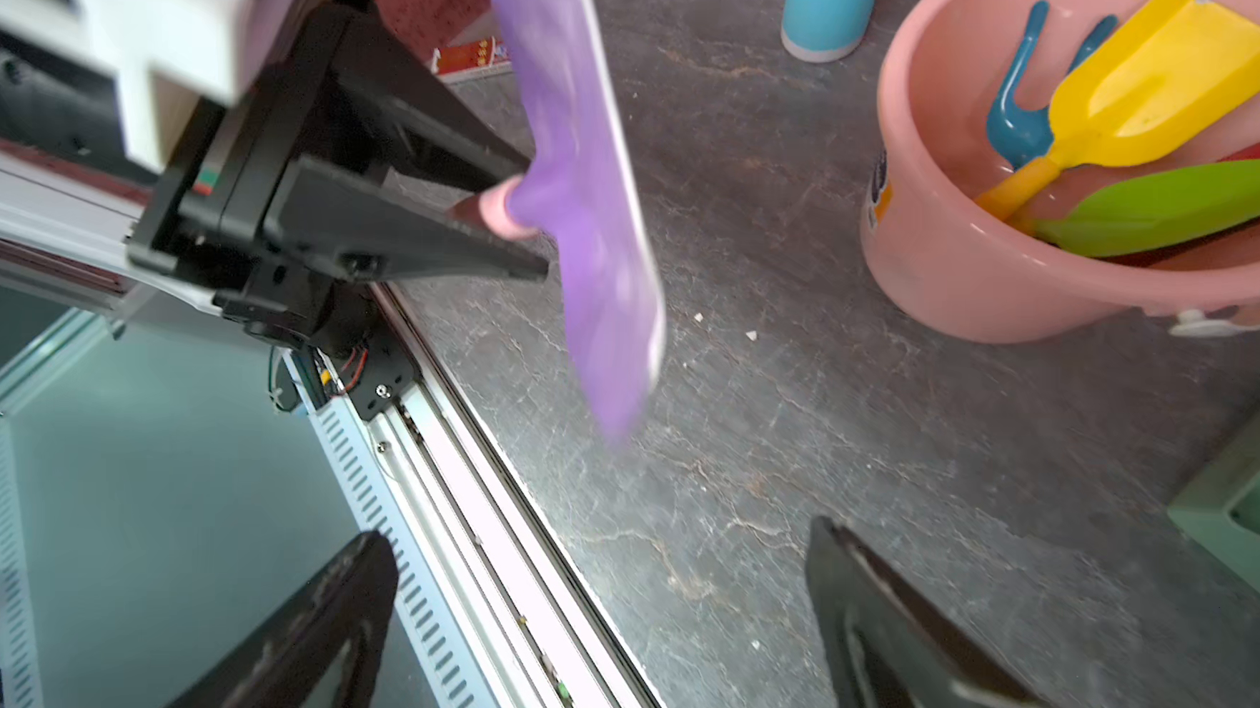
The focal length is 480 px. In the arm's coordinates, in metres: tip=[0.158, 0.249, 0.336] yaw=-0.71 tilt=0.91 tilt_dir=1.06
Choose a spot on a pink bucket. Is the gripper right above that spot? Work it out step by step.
Pink bucket: at (983, 282)
Spot straight below the gripper: (696, 529)
Gap right in the picture ≈ 0.182 m
Gap up in the picture ≈ 0.126 m
Picture right, in the arm's axes = (cos(yaw), sin(yaw)) = (cos(-0.71), sin(-0.71)) = (0.758, -0.652)
Picture up, in the arm's axes = (-sin(yaw), cos(yaw)) = (0.652, 0.758)
Move = gap right × picture right + gap up × picture up = 0.182 × (0.758, -0.652) + 0.126 × (0.652, 0.758) = (0.220, -0.023) m
New position = tip + move = (0.158, 0.249) + (0.220, -0.023) = (0.378, 0.226) m
Length of the move = √(0.220² + (-0.023)²) = 0.221 m
Lined up (within 0.02 m)? 0.221 ≥ 0.02, so no
